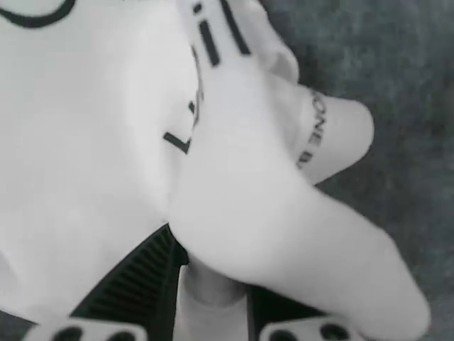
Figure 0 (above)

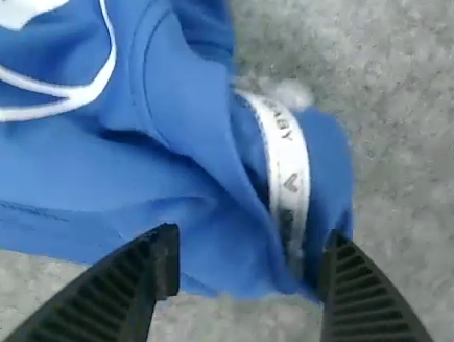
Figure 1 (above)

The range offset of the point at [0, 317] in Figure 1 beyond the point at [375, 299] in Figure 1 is 0.08 metres.
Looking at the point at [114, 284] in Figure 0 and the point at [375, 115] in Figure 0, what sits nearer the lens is the point at [114, 284] in Figure 0.
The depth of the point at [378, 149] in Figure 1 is 0.18 metres.
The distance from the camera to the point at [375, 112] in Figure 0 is 0.13 metres.
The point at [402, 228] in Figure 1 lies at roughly 0.20 metres from the camera.
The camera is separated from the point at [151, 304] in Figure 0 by 0.09 metres.
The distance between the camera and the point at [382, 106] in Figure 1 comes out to 0.18 metres.
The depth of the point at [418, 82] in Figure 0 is 0.13 metres.
